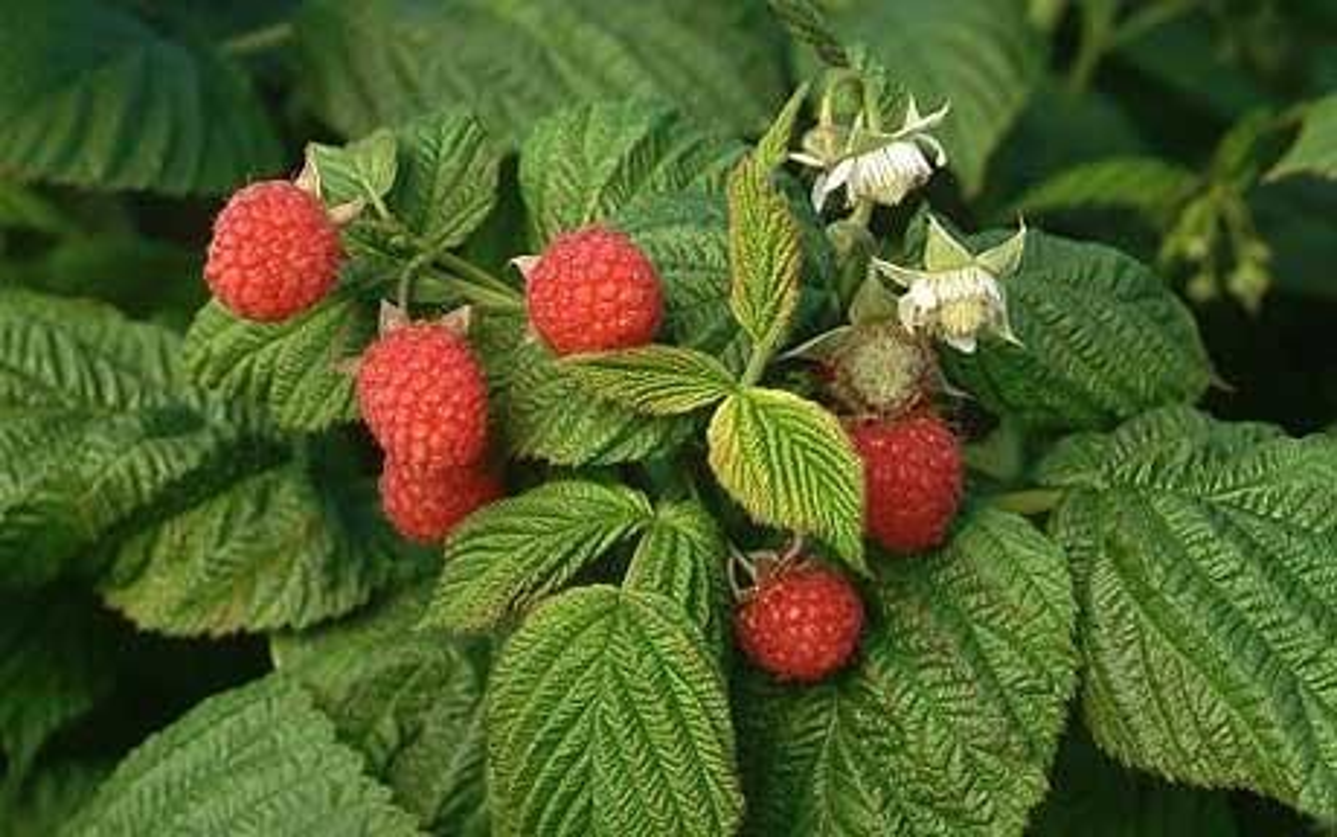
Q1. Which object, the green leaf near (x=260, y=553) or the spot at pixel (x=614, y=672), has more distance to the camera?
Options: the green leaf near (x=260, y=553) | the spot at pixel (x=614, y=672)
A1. the green leaf near (x=260, y=553)

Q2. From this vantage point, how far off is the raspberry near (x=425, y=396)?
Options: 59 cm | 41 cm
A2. 59 cm

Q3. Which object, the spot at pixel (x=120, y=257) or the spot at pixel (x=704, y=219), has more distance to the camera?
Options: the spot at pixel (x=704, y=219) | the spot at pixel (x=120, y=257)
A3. the spot at pixel (x=120, y=257)

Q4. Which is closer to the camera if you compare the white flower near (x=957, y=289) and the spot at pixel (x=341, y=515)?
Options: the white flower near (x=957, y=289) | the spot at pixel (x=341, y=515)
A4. the white flower near (x=957, y=289)

